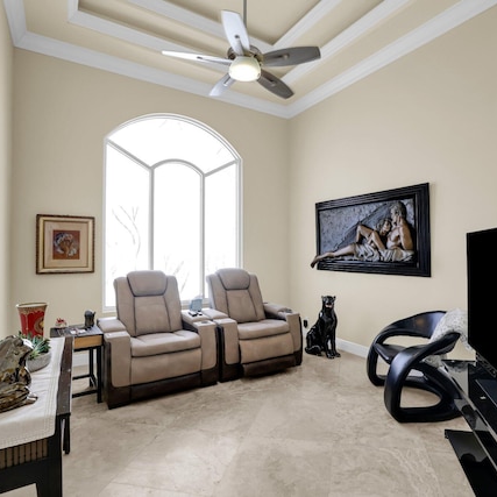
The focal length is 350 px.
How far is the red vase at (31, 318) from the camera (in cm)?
272.9
